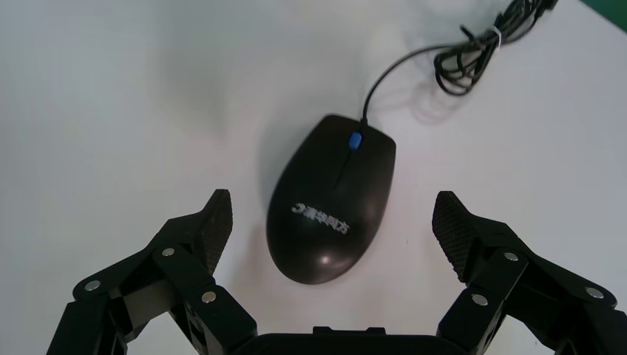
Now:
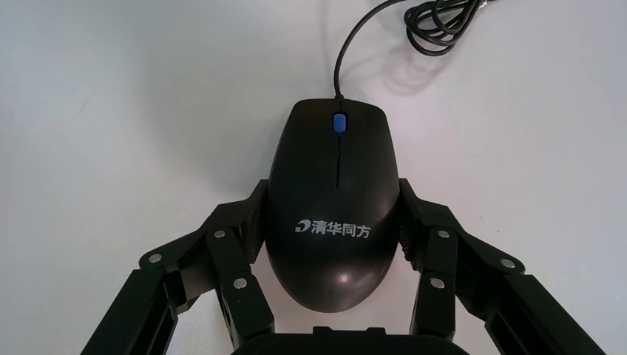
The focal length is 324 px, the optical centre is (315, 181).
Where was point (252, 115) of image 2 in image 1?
[299, 125]
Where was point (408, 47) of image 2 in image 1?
[433, 84]
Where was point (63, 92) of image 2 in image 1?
[144, 86]
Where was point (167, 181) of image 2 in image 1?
[227, 172]
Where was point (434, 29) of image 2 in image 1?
[455, 70]
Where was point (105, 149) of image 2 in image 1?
[177, 139]
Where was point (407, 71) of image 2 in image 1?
[430, 104]
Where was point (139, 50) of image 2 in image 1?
[208, 59]
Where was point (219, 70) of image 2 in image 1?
[275, 84]
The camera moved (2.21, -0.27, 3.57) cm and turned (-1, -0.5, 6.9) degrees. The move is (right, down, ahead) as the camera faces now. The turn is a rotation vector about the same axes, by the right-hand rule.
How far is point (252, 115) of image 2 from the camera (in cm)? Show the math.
Same point in image 1: (299, 125)
Lens distortion: small
Without the rotation = (299, 125) rotated by (1, 0.5, -6.9) degrees = (295, 121)
Disparity in x = 295 - 252 = 43 px
Pixels from centre = 295 - 315 = -20 px
Depth = (focal length × move right - pixels from centre × move ahead) / disparity = (324 × 2.21 - (-20) × 3.57) / 43 = (716.04 - (-71.4)) / 43 = 787.44 / 43 = 18.3 cm
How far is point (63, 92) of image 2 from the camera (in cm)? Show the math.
Same point in image 1: (144, 86)
Lens distortion: small
Without the rotation = (144, 86) rotated by (1, 0.5, -6.9) degrees = (136, 101)
Disparity in x = 136 - 63 = 73 px
Pixels from centre = 136 - 315 = -179 px
Depth = (focal length × move right - pixels from centre × move ahead) / disparity = (324 × 2.21 - (-179) × 3.57) / 73 = (716.04 - (-639.03)) / 73 = 1355.07 / 73 = 18.6 cm
